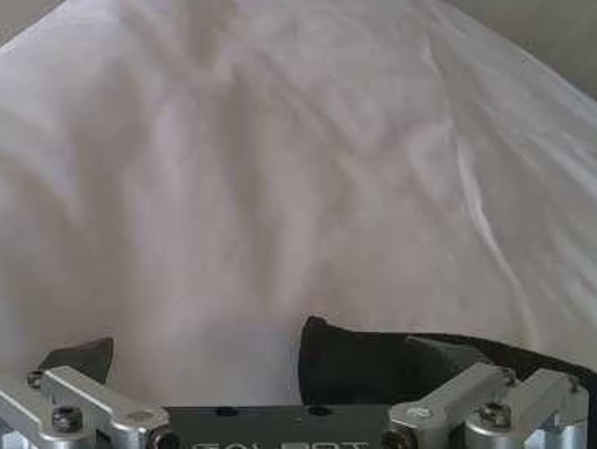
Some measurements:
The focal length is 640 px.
- Is the spot at (335,264) more remote from the camera than the spot at (500,129)?
(1) No
(2) Yes
- 1
- I'd like to know which is nearer the camera: the spot at (509,31) or the spot at (353,130).
(1) the spot at (353,130)
(2) the spot at (509,31)
- 1
- Depth of the spot at (508,257) from the viewer?
(1) 0.200 metres
(2) 0.410 metres
- 2
- distance from camera to the spot at (130,321)?
(1) 0.215 metres
(2) 0.101 metres
- 1
- Checking: how far is the spot at (278,213) from my camera right now?
(1) 0.309 metres
(2) 0.215 metres
- 1
- Compute the norm of the vector from the spot at (508,257) to the spot at (335,264).
(1) 0.157 metres
(2) 0.325 metres
- 1
